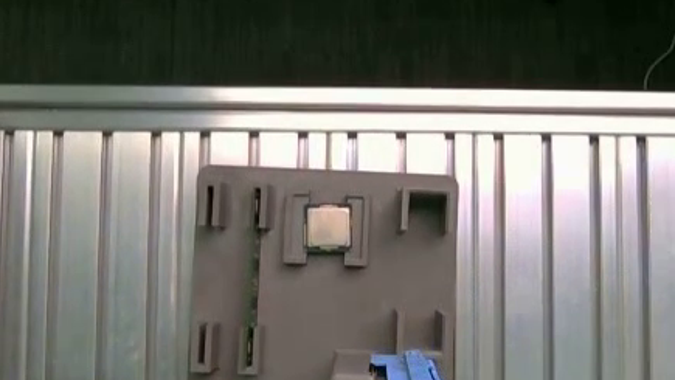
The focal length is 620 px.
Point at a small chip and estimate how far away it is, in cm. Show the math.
Pixel: (328, 222)
Edges: (328, 205), (328, 250)
Span in pixels = 250 - 205 = 45 px
Actual span ≈ 3.4 cm
Depth = focal length · actual span / span in pixels = 620 · 3.4 / 45 = 46.8 cm
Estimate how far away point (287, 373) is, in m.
0.478
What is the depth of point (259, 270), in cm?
48.0
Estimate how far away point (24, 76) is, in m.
1.301
